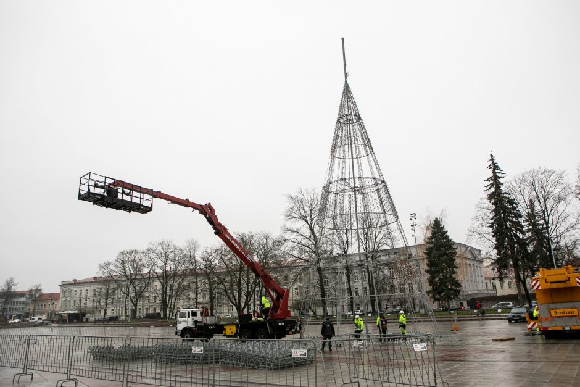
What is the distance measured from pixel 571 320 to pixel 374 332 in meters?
13.4

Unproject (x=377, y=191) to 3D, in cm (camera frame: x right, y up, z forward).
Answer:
(420, 9, 1853)

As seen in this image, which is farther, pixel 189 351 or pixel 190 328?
pixel 190 328

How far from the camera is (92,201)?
14367 mm

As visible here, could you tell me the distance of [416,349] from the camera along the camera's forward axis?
7.68 m

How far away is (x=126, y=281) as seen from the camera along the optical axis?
232ft

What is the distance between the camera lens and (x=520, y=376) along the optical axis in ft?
29.7

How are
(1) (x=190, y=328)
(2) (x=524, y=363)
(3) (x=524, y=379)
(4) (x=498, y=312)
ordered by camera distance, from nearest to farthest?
(3) (x=524, y=379) < (2) (x=524, y=363) < (1) (x=190, y=328) < (4) (x=498, y=312)

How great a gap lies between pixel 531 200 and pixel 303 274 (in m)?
23.8

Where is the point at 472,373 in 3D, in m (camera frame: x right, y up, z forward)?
(4.68, -4.61, 9.87)

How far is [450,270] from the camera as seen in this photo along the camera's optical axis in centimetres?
5194

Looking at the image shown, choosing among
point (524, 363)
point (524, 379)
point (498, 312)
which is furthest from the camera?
point (498, 312)

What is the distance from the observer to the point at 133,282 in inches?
2635

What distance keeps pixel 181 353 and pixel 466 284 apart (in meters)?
78.3

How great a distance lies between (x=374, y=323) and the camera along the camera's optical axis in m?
35.2

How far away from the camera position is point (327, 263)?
1988 cm

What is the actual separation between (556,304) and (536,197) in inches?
1041

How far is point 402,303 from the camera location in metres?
37.2

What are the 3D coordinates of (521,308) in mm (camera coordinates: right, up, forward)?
(17773, -8827, 29641)

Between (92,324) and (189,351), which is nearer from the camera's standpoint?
(189,351)

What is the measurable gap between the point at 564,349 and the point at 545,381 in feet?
20.2

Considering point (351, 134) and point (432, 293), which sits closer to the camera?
point (351, 134)

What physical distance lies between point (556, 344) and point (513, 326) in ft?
42.6
